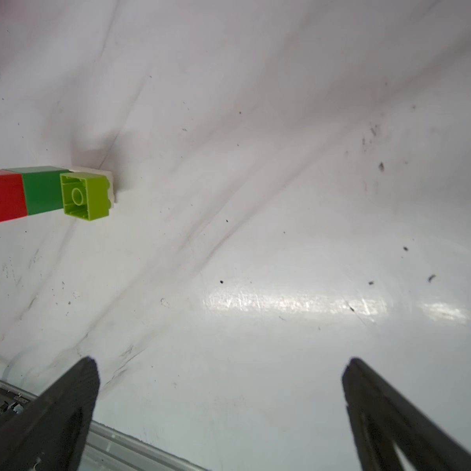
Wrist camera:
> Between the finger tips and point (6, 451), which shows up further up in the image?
The finger tips.
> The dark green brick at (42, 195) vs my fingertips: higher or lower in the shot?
Higher.
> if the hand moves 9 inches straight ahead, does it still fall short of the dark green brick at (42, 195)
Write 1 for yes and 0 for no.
0
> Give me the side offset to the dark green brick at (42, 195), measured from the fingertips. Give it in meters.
0.143 meters left.
